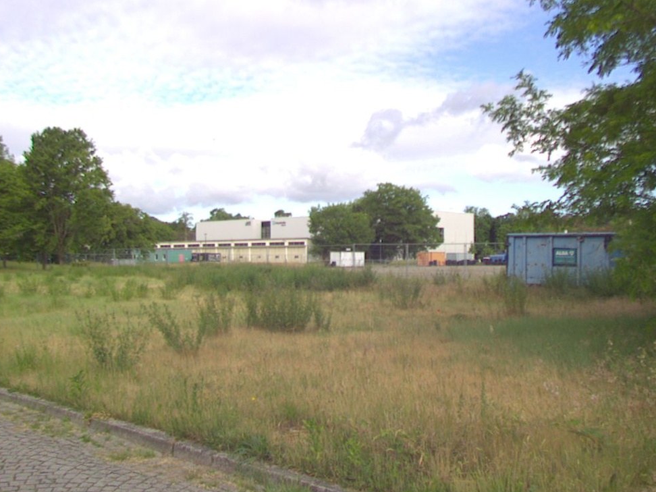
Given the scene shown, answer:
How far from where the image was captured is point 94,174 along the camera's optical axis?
5433 cm

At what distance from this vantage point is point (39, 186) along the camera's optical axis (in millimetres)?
50620

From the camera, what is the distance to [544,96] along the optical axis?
33.0 feet

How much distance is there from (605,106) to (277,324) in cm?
661

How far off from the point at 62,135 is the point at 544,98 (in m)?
51.6

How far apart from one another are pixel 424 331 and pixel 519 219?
3.60 meters

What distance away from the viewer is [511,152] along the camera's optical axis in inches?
394

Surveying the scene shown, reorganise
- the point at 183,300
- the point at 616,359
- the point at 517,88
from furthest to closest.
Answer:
1. the point at 183,300
2. the point at 517,88
3. the point at 616,359

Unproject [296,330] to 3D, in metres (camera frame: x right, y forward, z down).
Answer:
(-0.57, 12.21, 1.49)

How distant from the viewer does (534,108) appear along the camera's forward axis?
9.94 m

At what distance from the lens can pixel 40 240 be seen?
167 ft

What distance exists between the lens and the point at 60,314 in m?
17.8

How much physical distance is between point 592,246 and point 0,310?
1571cm

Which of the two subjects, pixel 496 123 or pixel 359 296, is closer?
pixel 496 123

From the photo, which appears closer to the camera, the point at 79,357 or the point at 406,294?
the point at 79,357

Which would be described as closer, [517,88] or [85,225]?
[517,88]

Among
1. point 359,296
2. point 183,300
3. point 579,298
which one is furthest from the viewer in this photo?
point 183,300

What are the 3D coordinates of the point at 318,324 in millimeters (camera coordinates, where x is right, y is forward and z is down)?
(-185, 12453, 1411)

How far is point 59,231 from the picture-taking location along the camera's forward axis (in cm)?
5394

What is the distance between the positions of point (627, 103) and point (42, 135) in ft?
167

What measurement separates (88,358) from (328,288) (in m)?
12.1

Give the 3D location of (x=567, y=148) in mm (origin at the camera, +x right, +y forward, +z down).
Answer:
(3500, 9916, -1393)

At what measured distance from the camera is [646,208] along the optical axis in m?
7.72
